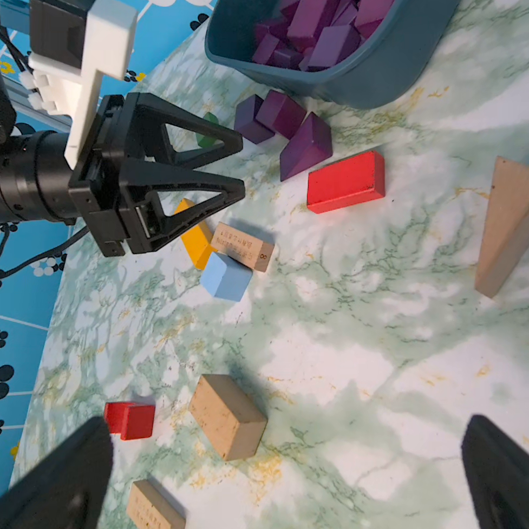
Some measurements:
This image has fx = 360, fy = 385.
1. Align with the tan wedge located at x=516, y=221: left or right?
right
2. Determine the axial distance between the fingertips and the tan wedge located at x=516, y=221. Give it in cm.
approximately 9.1 cm
